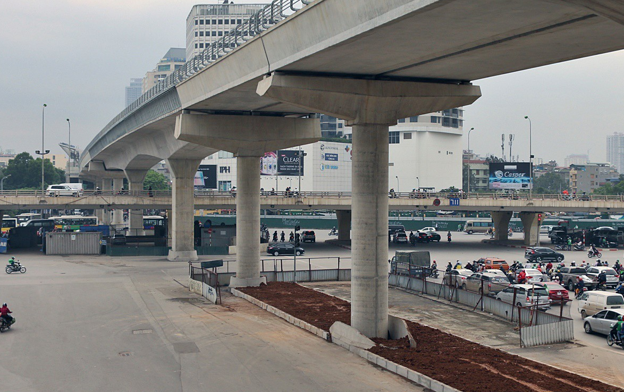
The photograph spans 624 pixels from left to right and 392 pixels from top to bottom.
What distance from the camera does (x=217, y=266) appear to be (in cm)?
4398

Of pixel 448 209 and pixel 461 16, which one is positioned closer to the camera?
pixel 461 16

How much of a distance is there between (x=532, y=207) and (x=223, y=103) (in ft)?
154

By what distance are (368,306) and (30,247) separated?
56619 mm

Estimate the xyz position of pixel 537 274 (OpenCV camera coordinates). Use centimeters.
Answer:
(1424, 495, 4443)

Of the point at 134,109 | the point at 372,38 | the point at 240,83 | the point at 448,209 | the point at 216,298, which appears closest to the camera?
the point at 372,38

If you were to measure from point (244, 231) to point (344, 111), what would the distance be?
18.5 metres

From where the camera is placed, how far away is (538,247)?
6921 cm

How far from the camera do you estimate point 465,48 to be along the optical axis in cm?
2133

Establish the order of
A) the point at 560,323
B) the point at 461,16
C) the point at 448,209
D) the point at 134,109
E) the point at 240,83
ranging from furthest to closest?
the point at 448,209 → the point at 134,109 → the point at 240,83 → the point at 560,323 → the point at 461,16

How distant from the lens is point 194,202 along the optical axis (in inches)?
2786

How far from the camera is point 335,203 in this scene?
7692 centimetres

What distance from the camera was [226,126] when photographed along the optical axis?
42.4 m

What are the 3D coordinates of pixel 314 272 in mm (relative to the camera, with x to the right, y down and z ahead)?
(226, 4988, 47212)

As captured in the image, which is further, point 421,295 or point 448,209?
point 448,209

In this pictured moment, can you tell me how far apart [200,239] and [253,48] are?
147ft

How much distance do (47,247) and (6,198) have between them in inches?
244

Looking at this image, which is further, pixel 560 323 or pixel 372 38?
pixel 560 323

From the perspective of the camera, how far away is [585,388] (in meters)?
19.7

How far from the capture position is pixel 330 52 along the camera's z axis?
77.1 feet

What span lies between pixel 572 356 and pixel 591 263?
36103 millimetres

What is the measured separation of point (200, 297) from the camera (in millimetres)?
41065

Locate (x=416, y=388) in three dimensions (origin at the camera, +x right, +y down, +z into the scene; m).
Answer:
(3.08, 5.65, 20.93)
